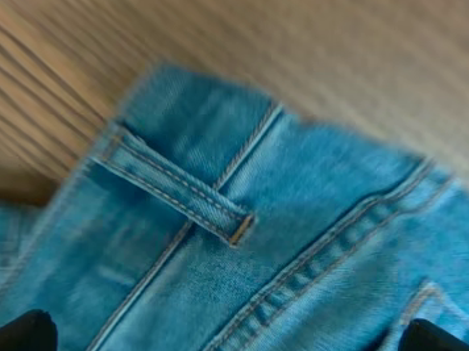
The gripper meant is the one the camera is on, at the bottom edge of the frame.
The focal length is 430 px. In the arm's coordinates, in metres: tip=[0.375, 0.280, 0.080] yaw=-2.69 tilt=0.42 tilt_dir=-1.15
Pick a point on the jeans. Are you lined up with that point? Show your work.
Jeans: pixel (243, 246)
Going straight down, the gripper lands at: (225, 257)
Error right in the picture ≈ 0.007 m
Error up in the picture ≈ 0.005 m
Picture right, in the arm's axes = (cos(yaw), sin(yaw)) = (cos(-2.69), sin(-2.69)) = (-0.900, -0.436)
Picture up, in the arm's axes = (-sin(yaw), cos(yaw)) = (0.436, -0.900)
Move = error right × picture right + error up × picture up = 0.007 × (-0.900, -0.436) + 0.005 × (0.436, -0.900) = (-0.004, -0.008) m
Target = tip + move = (0.375, 0.280) + (-0.004, -0.008) = (0.371, 0.272) m
Length of the move = √((-0.004)² + (-0.008)²) = 0.009 m
Lined up (within 0.02 m)? 0.009 < 0.02, so yes
